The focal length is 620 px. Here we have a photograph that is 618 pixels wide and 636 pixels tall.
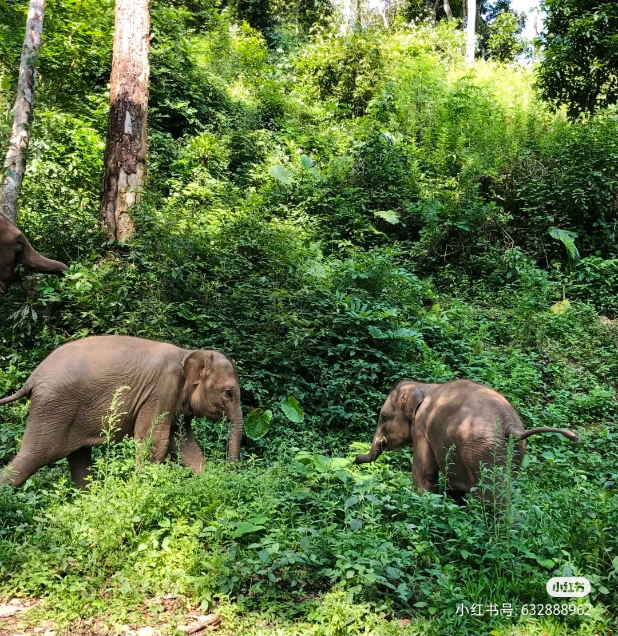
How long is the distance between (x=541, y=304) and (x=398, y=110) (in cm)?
674

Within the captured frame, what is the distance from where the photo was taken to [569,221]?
12.5 meters

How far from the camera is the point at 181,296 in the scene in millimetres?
8148

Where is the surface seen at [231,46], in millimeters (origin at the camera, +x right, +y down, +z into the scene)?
(-2302, -8063, 18312)

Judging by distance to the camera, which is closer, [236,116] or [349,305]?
[349,305]

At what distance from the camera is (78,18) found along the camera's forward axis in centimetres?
1295

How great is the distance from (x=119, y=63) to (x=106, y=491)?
23.8 ft

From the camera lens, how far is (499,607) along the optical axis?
3.59 meters

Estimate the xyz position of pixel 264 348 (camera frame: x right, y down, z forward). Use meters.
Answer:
(-0.55, 0.38, 7.55)

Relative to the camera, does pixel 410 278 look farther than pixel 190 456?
Yes

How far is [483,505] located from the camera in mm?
4309

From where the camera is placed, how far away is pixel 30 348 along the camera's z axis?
7.65m

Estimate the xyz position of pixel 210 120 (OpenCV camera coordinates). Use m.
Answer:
(-2.36, -4.73, 14.74)

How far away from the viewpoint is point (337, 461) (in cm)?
592

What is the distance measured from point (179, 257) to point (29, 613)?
5.48 meters

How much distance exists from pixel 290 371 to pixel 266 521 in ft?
11.5

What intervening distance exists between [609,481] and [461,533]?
2.72 meters

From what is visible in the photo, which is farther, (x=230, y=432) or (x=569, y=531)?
(x=230, y=432)

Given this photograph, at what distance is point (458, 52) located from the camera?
2152 cm

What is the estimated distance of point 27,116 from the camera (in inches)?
313

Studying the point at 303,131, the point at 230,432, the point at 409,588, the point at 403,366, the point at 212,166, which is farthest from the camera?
the point at 303,131

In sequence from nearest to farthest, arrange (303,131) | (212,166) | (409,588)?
(409,588)
(212,166)
(303,131)

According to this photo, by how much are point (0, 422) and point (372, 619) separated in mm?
4712
